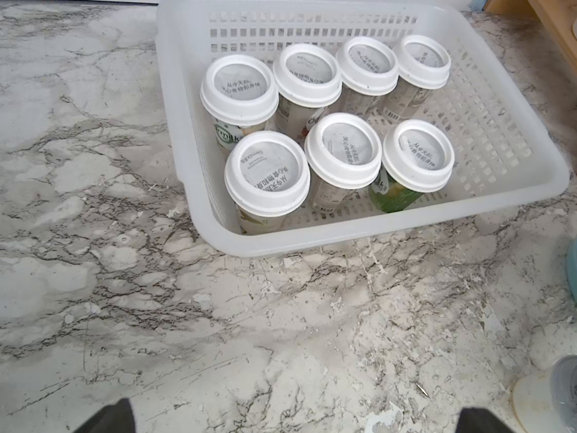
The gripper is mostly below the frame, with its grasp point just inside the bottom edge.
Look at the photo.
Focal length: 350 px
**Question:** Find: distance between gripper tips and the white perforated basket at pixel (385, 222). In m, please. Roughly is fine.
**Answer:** 0.18 metres

